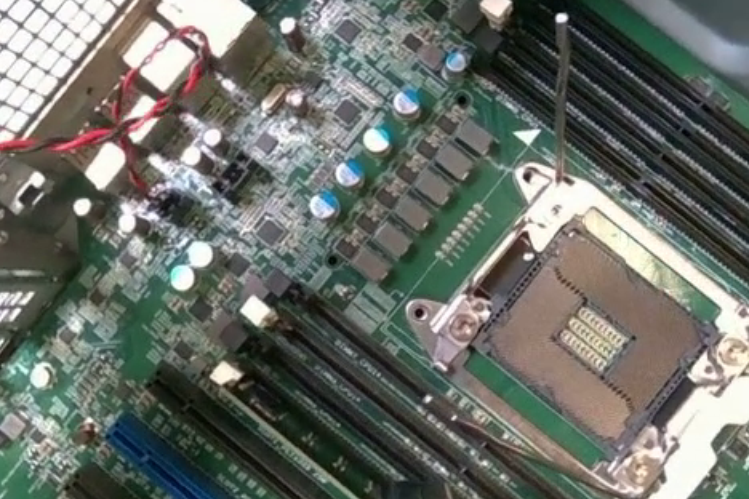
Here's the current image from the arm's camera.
The distance between the lens and the bare CPU socket at (596, 336) is eight inches.
The physical width of the bare CPU socket at (596, 336) comes out to two inches.
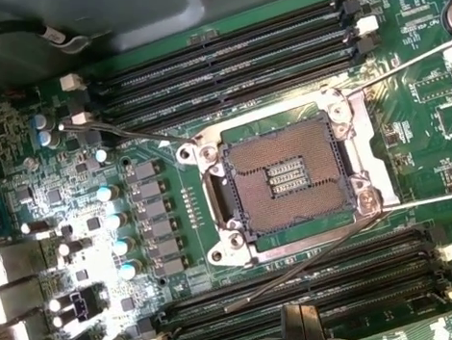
The distance between the lens and the slot bank at (301, 289) is eight inches.
The physical width of the empty CPU socket at (281, 183) comes out to two inches.
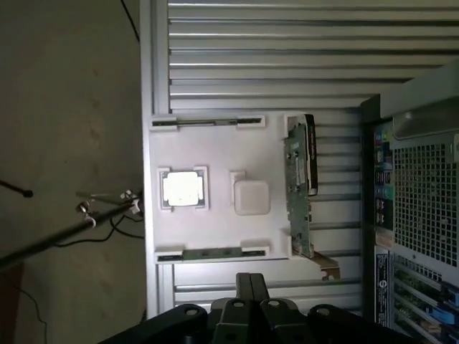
The distance between the lens and the slatted table at (265, 57) is fifteen inches.
The physical width of the white block at (251, 198) comes out to one inch.
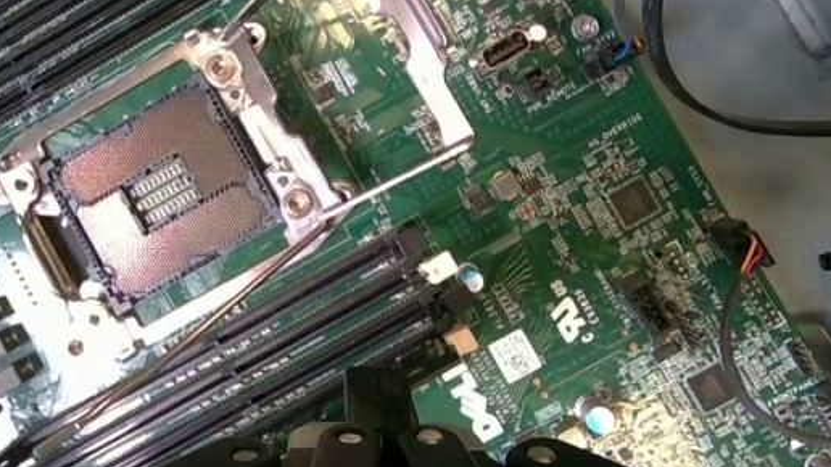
The distance between the lens and the processor socket at (161, 185) is eight inches.
The physical width of the processor socket at (161, 185) comes out to two inches.
